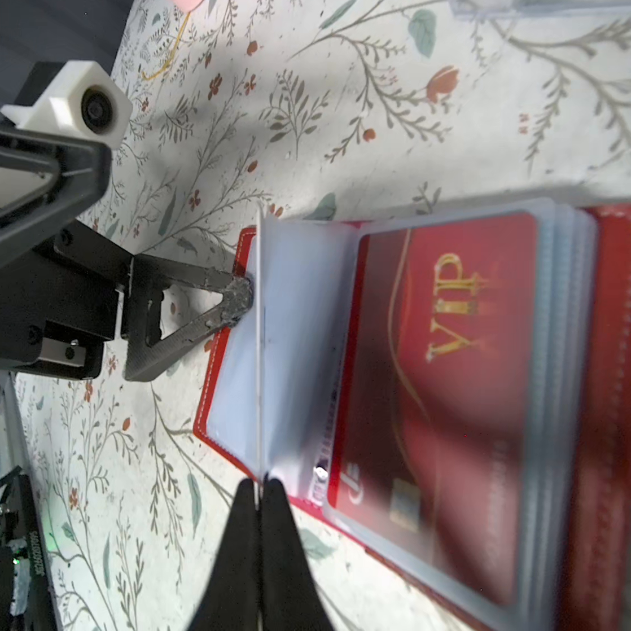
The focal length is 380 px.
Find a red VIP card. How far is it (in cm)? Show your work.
Position in the image: (434, 399)
Endpoints: (340, 395), (527, 410)
Span in the image = sqrt((527 - 340)**2 + (410 - 395)**2) = 188 px
Real span ~ 5.1 cm
Depth = focal length * real span / span in the image = 380 * 5.1 / 188 = 10.3 cm
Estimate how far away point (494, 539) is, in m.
0.085
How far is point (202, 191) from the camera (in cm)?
24.9
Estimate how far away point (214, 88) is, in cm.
26.5
